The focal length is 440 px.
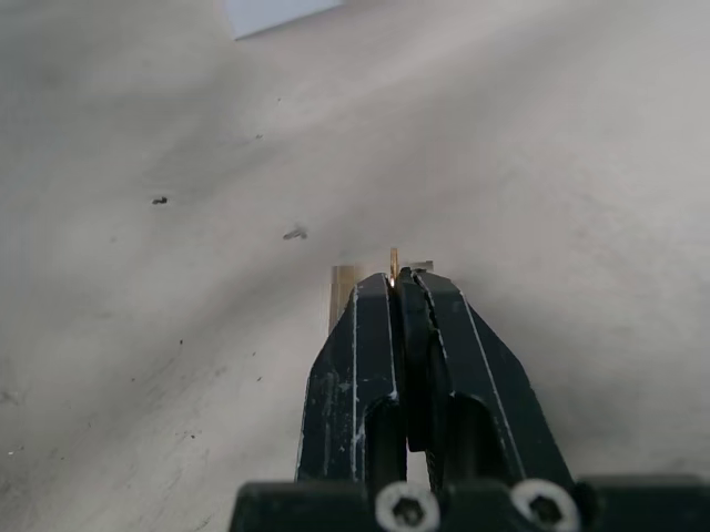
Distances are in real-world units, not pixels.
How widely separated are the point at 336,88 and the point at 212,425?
0.435 ft

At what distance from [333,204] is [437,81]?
0.068 meters

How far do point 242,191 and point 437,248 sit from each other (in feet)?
0.238

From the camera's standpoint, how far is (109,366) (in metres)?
0.130

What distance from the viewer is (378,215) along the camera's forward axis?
14.3 centimetres

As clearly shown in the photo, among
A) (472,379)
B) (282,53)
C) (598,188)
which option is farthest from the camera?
(282,53)

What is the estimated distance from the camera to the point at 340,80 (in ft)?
0.583

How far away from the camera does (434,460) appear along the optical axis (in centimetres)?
6.6

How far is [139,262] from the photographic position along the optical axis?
0.148 m

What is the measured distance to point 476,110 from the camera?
160 millimetres

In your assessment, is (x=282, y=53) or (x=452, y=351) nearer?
(x=452, y=351)

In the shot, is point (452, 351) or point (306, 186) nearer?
point (452, 351)

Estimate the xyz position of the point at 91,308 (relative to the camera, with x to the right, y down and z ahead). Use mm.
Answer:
(-85, 15, 141)

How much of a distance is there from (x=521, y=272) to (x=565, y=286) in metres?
0.012

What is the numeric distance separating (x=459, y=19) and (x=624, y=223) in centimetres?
11.2

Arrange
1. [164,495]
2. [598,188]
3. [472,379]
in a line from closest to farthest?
[472,379], [164,495], [598,188]

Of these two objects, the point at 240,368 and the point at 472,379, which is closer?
the point at 472,379

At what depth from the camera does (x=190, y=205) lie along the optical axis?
0.514ft

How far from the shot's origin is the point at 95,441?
0.120 meters

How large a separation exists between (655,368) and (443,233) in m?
0.067

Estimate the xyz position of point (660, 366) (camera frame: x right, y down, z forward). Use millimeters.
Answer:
(80, 26, 110)

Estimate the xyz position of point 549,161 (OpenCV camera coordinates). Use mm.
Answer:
(67, -34, 146)

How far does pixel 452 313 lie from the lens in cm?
7.2
